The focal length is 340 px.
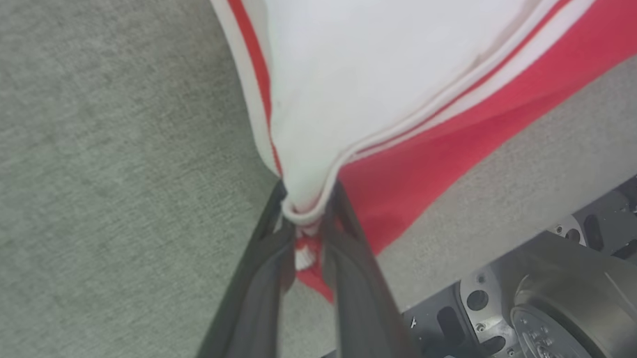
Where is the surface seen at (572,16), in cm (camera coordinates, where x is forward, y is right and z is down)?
(10.4, 8.3, -5.3)

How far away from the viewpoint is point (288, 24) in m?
0.094

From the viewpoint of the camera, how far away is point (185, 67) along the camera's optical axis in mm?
96

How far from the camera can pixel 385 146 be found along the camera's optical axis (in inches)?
4.20

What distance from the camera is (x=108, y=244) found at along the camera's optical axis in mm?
108

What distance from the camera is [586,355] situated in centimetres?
30.9

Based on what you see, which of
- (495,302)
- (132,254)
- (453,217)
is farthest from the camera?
(495,302)

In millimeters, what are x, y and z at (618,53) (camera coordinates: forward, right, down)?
(111, 105, -44)

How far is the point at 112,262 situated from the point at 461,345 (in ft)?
1.380

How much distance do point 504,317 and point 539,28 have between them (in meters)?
0.399

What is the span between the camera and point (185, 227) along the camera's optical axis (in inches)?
4.37

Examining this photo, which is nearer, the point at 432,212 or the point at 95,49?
the point at 95,49

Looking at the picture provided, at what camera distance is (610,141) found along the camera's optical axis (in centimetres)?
13.3

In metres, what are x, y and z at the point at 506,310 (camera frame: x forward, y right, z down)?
(0.403, 0.224, 0.157)

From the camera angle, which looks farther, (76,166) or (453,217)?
(453,217)

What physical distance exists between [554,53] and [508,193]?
0.175 ft

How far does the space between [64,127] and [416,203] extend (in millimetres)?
113

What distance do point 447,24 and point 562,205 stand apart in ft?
0.308

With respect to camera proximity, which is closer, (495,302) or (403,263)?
(403,263)

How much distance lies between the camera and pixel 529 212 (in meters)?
0.136

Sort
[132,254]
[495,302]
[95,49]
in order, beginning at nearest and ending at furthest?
[95,49]
[132,254]
[495,302]

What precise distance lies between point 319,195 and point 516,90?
7.4cm

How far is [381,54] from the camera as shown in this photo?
9.9cm
